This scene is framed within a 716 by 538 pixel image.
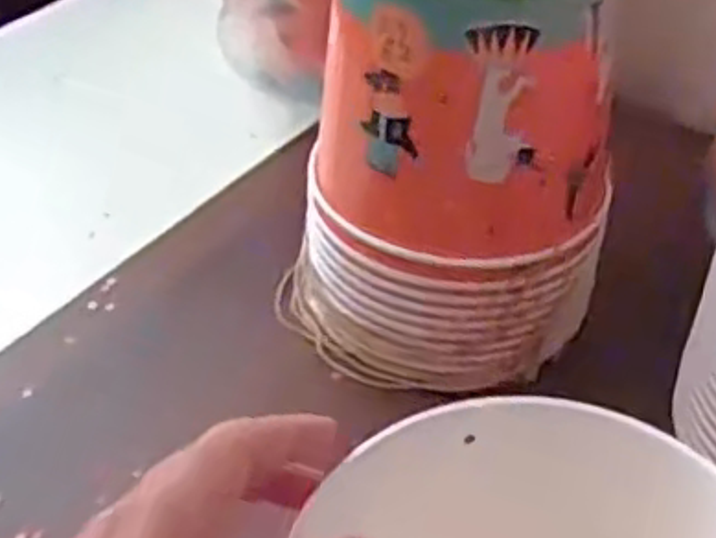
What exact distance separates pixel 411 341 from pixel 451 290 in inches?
1.64

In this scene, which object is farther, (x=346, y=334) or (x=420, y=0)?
(x=346, y=334)

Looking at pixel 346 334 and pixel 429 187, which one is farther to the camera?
pixel 346 334

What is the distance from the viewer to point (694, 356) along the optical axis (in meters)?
0.505

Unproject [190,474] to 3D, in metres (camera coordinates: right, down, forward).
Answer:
(-0.047, 0.058, 0.293)

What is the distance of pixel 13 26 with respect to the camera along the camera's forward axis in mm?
836

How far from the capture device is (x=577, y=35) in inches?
18.14

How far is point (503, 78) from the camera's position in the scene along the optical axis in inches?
17.94

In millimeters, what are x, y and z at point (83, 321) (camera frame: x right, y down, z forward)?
(-152, 30, 588)

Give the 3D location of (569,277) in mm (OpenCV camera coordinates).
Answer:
(112, 4, 532)

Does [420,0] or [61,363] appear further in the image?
[61,363]

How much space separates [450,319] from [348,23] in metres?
0.153

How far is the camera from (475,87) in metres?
0.457

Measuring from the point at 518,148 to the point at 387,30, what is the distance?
0.080 m

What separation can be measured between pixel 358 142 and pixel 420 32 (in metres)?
0.074

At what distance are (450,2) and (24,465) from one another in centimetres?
31.9

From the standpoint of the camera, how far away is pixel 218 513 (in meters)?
0.299

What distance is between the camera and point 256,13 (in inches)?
27.51

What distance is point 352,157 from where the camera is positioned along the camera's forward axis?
51.3 cm

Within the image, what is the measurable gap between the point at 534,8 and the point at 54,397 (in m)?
0.322

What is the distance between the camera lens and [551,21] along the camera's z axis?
1.479ft
